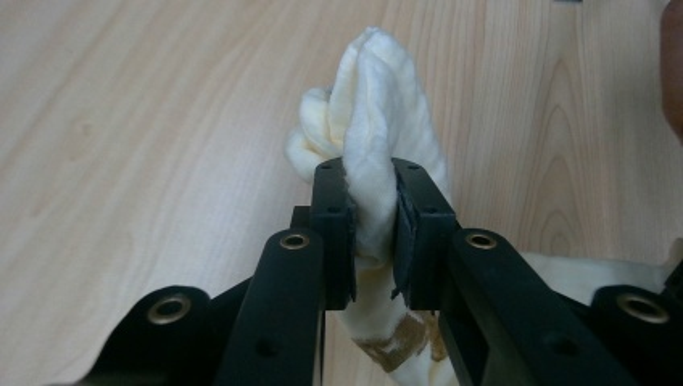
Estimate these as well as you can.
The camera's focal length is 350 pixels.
So is pixel (74,193) further from the camera than 4 inches, would you say? Return JSON.
Answer: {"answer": true}
depth of pixel (21,238)
I need it in inches. No need to be exact. Return JSON.
Answer: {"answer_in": 8}
nearer the camera? pixel (219,217) or pixel (596,61)
Return JSON.
Answer: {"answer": "pixel (219,217)"}
which one is more distant pixel (516,55) or pixel (132,206)
Return JSON.
Answer: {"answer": "pixel (516,55)"}
